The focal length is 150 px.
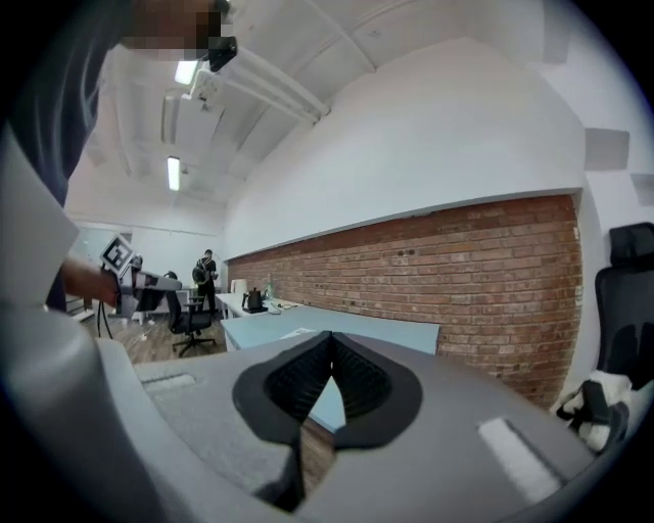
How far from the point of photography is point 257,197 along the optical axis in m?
2.280

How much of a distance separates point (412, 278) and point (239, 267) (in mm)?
3232

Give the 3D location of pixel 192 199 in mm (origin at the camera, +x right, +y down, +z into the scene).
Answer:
(-3633, -1493, 3127)

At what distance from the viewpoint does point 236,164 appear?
240.9cm

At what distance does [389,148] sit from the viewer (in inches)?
34.30

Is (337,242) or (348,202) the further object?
(337,242)

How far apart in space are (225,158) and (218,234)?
2130 mm

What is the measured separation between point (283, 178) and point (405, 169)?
147.0 centimetres

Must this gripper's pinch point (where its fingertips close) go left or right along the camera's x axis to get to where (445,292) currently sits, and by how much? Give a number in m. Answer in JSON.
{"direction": "right", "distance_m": 0.645}

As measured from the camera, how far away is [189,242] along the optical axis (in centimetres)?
307.8

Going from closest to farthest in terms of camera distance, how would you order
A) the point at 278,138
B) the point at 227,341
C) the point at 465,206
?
the point at 465,206, the point at 227,341, the point at 278,138

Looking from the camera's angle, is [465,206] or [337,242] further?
[337,242]

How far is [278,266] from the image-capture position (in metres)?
1.909

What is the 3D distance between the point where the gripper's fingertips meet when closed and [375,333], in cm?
78.2

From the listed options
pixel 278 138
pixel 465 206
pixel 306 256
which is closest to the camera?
pixel 465 206

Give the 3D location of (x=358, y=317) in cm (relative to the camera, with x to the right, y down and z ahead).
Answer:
(19.0, 43.4, 106.8)

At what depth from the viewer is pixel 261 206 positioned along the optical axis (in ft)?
6.990

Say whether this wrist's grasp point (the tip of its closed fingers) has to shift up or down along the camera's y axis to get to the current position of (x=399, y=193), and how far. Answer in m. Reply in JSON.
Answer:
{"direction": "up", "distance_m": 0.424}

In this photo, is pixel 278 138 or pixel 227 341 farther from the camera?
pixel 278 138

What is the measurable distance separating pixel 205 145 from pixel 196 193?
2.295 metres

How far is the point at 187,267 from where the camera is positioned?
3002 millimetres

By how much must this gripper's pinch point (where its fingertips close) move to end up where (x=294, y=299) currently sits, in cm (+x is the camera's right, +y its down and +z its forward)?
(-39.5, 41.7, 153.4)

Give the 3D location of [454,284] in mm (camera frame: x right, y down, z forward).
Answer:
(676, 154, 724)

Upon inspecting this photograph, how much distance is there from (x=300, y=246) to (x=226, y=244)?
2.905 m

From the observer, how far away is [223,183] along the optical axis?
2884mm

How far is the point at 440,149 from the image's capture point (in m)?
0.660

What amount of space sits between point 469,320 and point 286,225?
5.587ft
